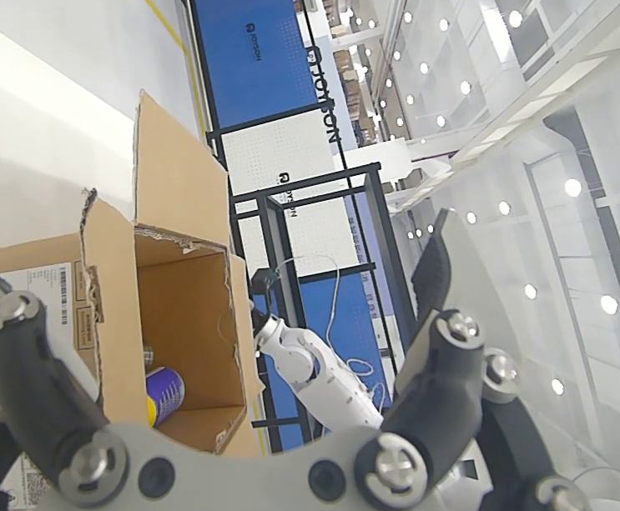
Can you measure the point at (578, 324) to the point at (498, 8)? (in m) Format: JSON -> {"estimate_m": 4.2}
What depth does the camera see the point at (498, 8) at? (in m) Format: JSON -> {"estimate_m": 4.9}
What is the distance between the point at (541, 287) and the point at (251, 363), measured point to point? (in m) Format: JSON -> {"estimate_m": 6.6}
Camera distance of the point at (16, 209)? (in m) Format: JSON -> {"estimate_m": 0.4}
